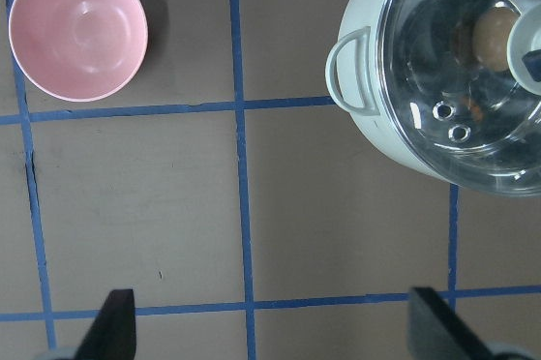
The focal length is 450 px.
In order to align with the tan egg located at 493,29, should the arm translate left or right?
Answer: Pretty sure it's right.
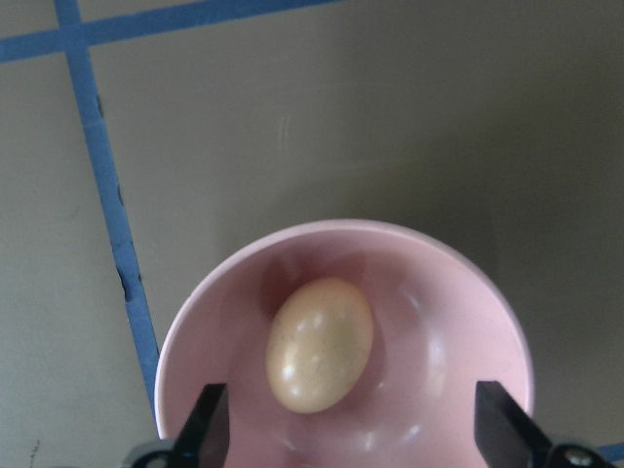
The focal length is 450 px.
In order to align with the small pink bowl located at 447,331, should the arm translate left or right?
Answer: Pretty sure it's right.
